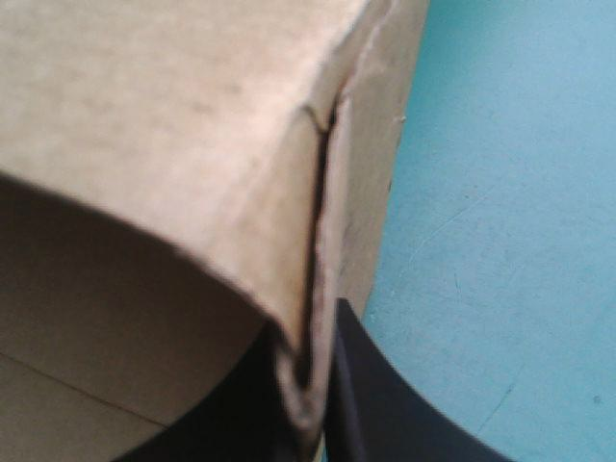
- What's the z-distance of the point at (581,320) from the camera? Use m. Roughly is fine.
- The point at (581,320) sits about 0.23 metres away.
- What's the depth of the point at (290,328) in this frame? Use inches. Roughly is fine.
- Maybe 4 inches.
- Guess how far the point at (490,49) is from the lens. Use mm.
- The camera is 337 millimetres from the point at (490,49).
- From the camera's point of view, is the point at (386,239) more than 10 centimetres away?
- yes
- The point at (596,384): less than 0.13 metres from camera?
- no
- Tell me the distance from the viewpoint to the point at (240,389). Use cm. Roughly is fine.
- That's 8 centimetres.
